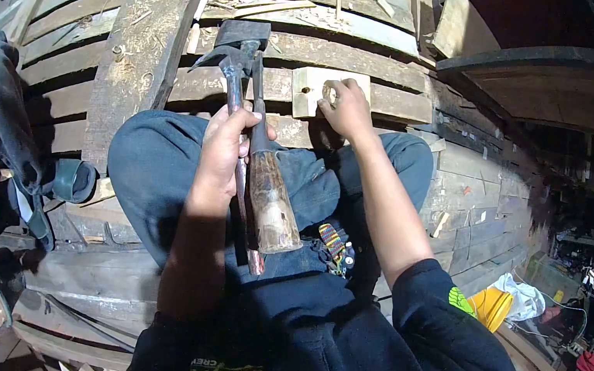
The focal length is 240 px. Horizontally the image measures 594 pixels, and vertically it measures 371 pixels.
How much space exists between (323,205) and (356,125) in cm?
17.4

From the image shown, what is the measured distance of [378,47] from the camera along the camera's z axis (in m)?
0.511

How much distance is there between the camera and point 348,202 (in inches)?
18.06

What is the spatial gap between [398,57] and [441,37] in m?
0.215

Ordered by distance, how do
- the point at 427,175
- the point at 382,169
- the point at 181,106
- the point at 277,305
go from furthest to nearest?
1. the point at 181,106
2. the point at 427,175
3. the point at 382,169
4. the point at 277,305

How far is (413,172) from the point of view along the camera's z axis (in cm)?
42.5

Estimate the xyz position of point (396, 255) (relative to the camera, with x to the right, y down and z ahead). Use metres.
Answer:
(0.148, 0.101, 0.319)

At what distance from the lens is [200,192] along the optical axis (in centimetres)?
26.2

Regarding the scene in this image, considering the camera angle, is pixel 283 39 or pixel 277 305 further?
pixel 283 39

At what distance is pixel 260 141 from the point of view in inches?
10.59

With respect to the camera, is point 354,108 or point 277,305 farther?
point 354,108

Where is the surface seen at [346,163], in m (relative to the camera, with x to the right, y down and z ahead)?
(0.099, -0.044, 0.468)

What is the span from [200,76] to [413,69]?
548 mm

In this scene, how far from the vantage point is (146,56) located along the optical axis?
0.992ft

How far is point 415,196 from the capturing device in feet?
1.445

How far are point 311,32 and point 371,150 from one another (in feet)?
1.034

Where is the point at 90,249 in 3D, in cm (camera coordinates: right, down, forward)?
(-58.9, 17.4, 47.0)

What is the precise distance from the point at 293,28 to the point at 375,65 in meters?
0.217

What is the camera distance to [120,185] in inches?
10.00

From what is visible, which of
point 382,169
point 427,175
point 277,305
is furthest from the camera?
point 427,175

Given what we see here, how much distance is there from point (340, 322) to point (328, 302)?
55 mm

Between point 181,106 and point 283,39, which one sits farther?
point 181,106

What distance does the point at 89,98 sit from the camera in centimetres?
27.7
